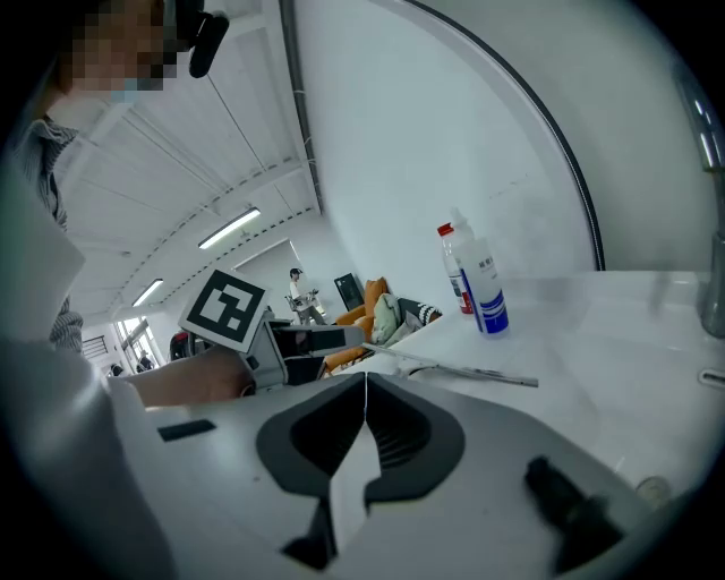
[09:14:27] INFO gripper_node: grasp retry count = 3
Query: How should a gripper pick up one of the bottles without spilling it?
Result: Grip its body gently, keeping it upright.
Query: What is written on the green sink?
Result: The sink is white, not green.
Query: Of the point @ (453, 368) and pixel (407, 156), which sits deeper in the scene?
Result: That would be pixel (407, 156).
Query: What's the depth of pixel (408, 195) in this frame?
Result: Estimated at 63 centimeters.
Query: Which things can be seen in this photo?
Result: A sink with two bottles on its edge, a gripper, a square black-and-white marker, cushions, ceiling lights and people are in view.
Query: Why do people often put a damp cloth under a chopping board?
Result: It stops the board from slipping while they cut.
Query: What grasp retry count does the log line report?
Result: The log reports a grasp retry count of 3.
